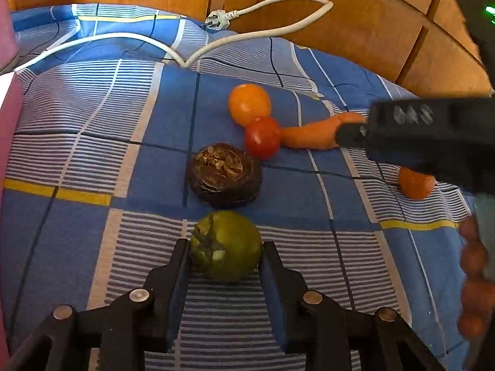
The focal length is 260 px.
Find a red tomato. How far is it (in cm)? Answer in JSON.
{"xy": [262, 137], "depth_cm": 16.8}
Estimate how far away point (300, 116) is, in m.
0.22
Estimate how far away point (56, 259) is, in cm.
10.1
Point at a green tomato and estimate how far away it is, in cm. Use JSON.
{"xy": [226, 245], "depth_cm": 10.1}
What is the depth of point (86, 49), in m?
0.24
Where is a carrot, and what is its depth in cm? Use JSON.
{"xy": [313, 134], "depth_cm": 19.1}
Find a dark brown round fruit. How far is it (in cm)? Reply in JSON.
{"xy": [224, 175], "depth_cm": 13.5}
